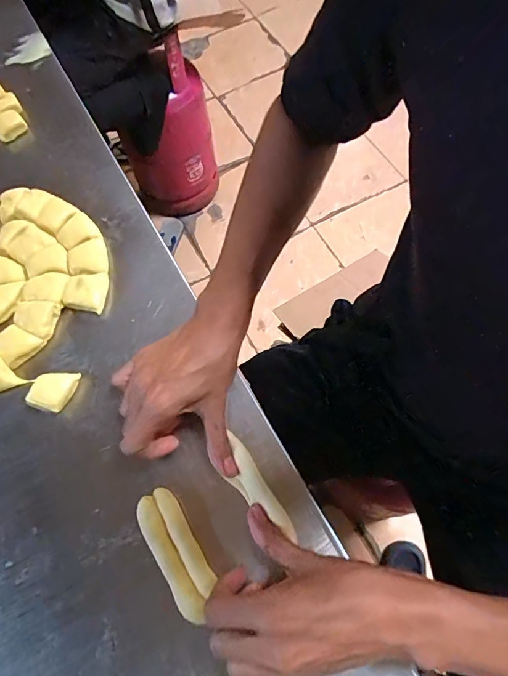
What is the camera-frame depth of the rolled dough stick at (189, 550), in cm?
35.3
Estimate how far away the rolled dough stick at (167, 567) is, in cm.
34.9
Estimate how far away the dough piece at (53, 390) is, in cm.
42.0
